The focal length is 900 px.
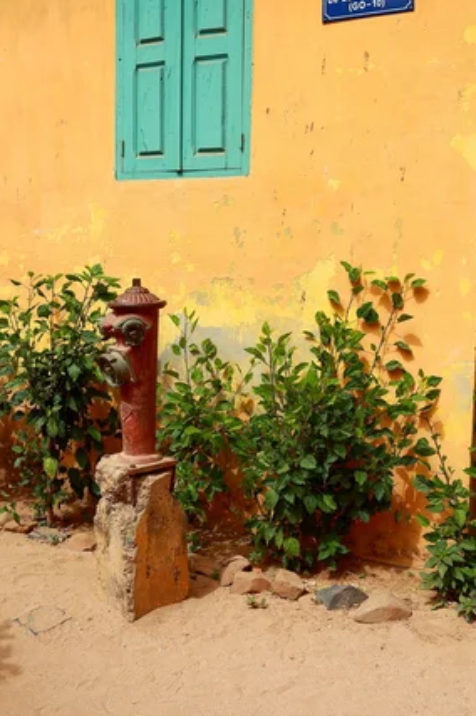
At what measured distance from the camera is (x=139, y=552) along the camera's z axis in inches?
151

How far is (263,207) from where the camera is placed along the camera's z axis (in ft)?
15.6

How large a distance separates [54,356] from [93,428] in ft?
1.45

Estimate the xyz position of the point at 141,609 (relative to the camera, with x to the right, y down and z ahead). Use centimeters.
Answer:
(-41, 107, 390)

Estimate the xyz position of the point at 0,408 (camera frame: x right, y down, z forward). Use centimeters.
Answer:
(-135, 28, 514)

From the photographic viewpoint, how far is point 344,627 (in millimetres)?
3854

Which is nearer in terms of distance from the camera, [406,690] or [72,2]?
[406,690]

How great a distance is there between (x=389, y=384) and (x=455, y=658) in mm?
1328

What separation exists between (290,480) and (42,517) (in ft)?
5.53

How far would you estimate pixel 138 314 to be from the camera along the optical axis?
384cm

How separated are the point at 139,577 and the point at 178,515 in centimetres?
31

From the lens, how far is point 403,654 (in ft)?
11.9

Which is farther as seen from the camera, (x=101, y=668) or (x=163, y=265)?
(x=163, y=265)

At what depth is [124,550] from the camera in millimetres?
3846

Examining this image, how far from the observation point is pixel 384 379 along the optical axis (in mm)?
4464

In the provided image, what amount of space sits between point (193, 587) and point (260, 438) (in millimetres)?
750

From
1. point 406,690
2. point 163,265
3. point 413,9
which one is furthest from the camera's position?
point 163,265

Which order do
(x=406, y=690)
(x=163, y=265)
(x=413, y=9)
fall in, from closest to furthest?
(x=406, y=690) → (x=413, y=9) → (x=163, y=265)

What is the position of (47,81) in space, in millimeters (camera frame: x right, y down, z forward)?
(-1185, -1721, 5486)

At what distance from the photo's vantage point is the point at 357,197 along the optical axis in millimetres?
4494

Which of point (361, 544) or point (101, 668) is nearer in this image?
point (101, 668)

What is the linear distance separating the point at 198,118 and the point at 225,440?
1.77 meters

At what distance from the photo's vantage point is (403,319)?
14.2 feet
